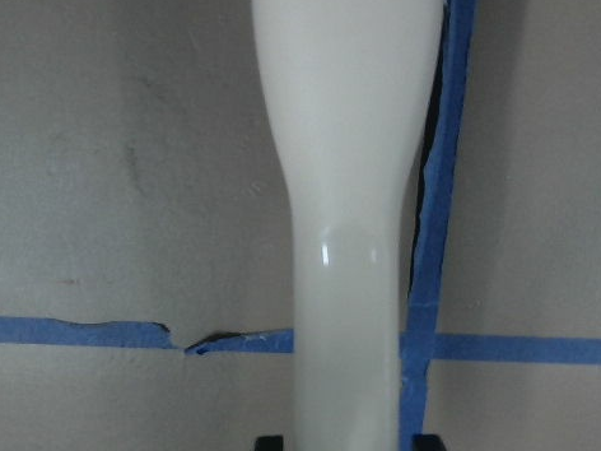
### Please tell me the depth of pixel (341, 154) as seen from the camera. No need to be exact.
~12 cm

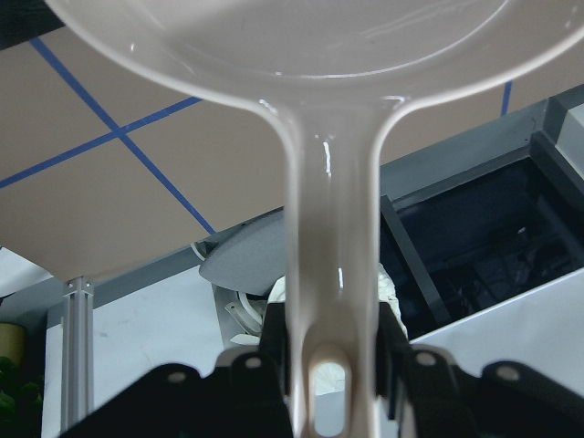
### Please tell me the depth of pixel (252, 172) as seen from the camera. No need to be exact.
~58 cm

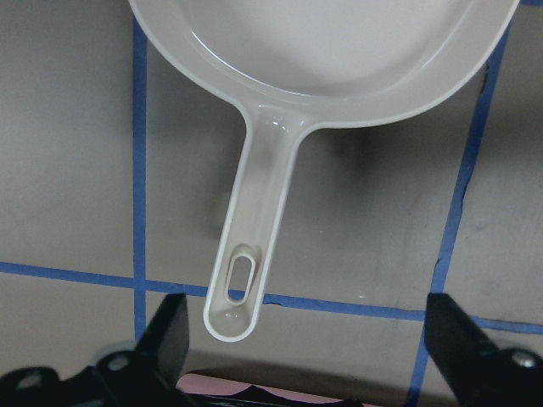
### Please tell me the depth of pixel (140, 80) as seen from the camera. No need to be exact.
~28 cm

